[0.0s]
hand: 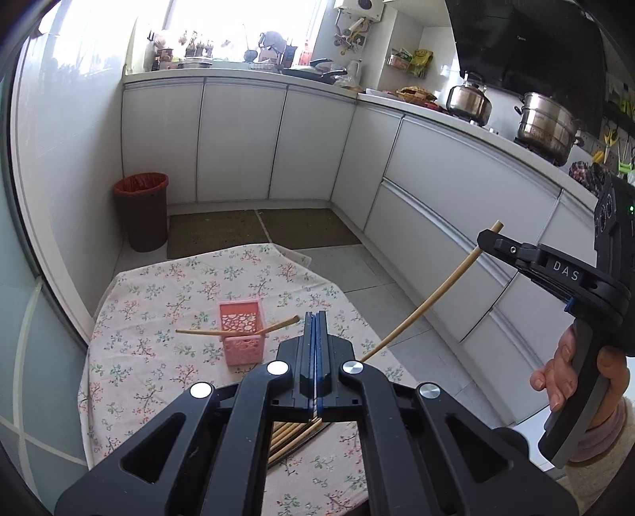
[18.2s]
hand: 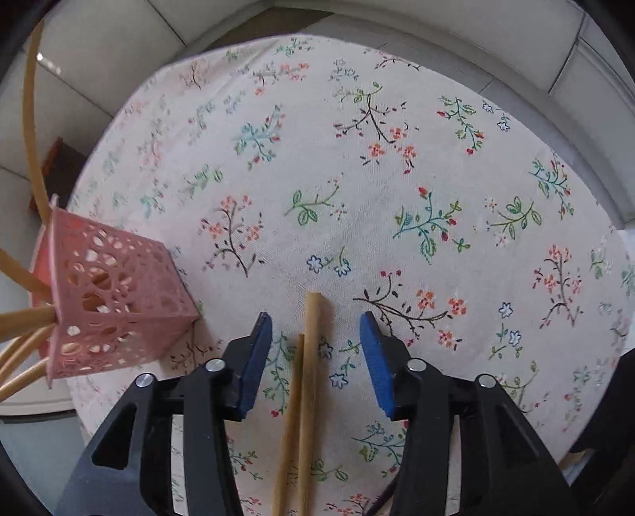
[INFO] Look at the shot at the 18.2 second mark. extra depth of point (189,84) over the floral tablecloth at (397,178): 6.5 centimetres
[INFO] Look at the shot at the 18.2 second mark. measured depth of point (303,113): 15.3 centimetres
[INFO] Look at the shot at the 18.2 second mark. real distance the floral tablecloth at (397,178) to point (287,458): 18.4 centimetres
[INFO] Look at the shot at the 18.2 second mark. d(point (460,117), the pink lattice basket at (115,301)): 23.4 centimetres
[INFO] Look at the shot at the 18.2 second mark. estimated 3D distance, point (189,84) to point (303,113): 17.2 centimetres
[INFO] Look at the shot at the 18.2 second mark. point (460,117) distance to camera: 12.8 centimetres
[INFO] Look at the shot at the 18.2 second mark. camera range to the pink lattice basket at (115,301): 8.6 centimetres
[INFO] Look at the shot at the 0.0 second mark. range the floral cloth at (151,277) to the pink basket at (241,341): 32.8 centimetres
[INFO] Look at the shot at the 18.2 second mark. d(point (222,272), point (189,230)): 4.5 centimetres
